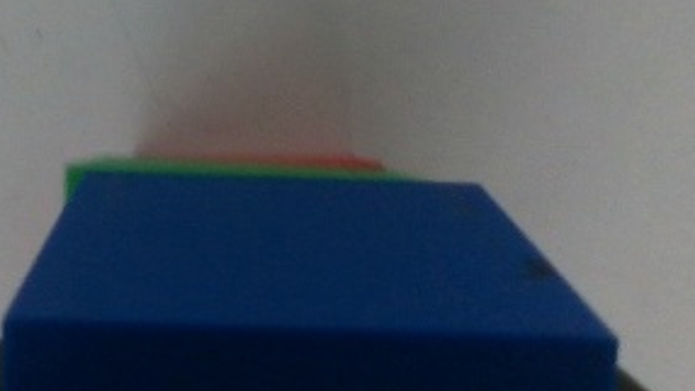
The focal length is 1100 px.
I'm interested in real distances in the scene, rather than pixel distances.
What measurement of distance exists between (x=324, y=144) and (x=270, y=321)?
144 millimetres

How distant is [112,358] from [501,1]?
6.75 inches

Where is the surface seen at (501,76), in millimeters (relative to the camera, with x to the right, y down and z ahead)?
(34, -27, 250)

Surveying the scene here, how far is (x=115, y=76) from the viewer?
9.28 inches

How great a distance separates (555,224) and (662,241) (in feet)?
0.079

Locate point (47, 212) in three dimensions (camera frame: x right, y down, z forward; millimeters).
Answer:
(-65, 4, 234)

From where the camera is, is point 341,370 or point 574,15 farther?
point 574,15

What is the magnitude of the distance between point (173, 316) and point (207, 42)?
146mm

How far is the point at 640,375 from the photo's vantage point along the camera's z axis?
256 mm

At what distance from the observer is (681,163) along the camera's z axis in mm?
257

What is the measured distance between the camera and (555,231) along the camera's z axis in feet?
0.829

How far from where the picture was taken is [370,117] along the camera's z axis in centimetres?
24.5

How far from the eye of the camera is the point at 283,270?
0.386 feet

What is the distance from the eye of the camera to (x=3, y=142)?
0.761ft

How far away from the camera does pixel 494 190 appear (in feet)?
0.821

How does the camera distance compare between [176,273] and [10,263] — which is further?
[10,263]

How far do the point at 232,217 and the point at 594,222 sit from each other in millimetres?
134

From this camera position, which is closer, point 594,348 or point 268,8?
point 594,348

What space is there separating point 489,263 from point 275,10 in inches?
5.14

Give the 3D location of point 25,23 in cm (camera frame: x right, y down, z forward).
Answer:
(-7.0, -3.8, 23.3)

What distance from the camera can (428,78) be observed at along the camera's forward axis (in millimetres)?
247

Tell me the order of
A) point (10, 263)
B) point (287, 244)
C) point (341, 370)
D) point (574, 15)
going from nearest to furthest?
point (341, 370)
point (287, 244)
point (10, 263)
point (574, 15)

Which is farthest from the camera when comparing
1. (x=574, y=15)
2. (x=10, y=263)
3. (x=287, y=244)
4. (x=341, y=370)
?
(x=574, y=15)
